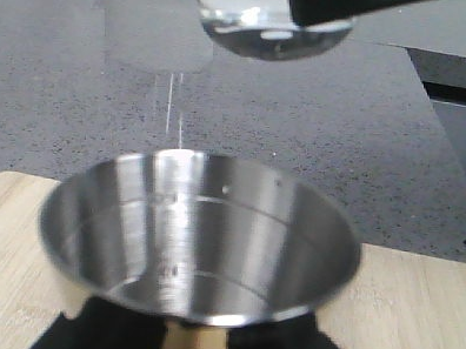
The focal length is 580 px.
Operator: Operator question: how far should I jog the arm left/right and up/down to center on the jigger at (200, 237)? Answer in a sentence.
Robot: To aim the arm at the jigger at (200, 237), jog it 3 millimeters to the right and 20 millimeters up.
